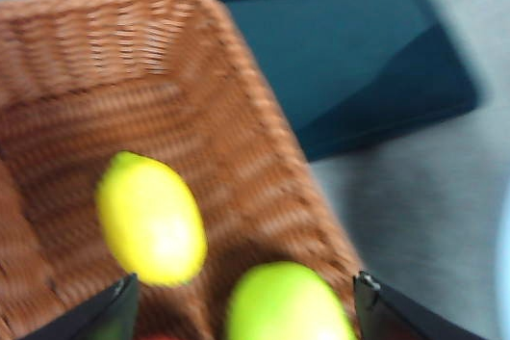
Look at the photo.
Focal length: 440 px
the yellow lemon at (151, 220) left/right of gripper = left
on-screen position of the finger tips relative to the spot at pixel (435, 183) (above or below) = below
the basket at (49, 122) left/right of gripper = left
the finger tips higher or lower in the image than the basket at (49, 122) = lower
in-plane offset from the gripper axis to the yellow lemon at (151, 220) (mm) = left by 52, then down by 22
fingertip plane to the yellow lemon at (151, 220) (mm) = 102
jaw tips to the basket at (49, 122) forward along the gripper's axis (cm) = 17
